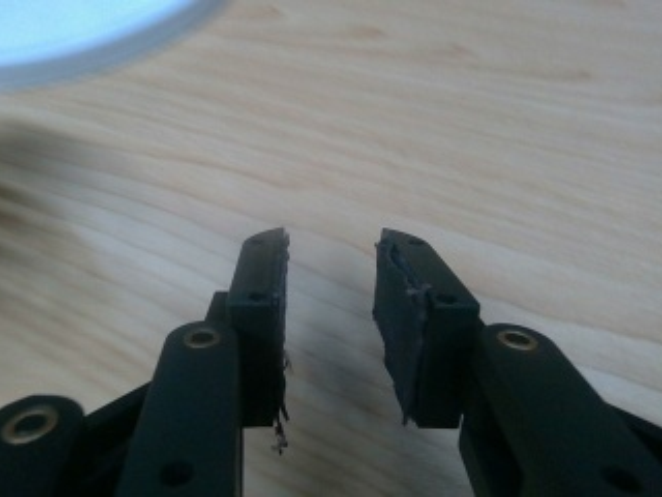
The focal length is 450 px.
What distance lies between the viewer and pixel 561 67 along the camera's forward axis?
19.4 centimetres

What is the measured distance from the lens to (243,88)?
179 mm

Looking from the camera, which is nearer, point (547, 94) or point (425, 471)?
point (425, 471)

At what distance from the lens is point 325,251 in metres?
0.140

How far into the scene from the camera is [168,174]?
0.153 metres

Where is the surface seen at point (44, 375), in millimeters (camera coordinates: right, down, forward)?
(-77, 34, 113)

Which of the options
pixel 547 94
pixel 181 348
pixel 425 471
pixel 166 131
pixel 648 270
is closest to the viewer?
pixel 181 348

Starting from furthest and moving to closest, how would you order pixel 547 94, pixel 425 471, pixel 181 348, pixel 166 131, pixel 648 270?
pixel 547 94 > pixel 166 131 > pixel 648 270 > pixel 425 471 > pixel 181 348

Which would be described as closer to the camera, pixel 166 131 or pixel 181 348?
pixel 181 348

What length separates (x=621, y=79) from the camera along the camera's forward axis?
19.1cm

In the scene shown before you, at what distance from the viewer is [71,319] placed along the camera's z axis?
122 millimetres

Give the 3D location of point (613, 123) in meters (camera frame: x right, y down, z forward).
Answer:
(0.104, -0.047, 0.177)

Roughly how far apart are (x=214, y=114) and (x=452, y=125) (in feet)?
0.295

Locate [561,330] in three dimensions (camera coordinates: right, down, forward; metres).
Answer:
(0.063, 0.023, 0.131)

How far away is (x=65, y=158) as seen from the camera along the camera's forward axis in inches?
6.08

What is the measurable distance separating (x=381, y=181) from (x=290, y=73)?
0.217 ft

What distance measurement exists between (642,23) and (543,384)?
21.9 cm

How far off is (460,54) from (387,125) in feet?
0.182

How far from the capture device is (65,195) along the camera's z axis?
14.5 cm

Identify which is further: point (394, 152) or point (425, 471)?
point (394, 152)

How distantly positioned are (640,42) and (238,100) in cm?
17.3

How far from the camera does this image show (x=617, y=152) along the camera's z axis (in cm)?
16.9

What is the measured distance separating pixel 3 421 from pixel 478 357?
6.7 centimetres
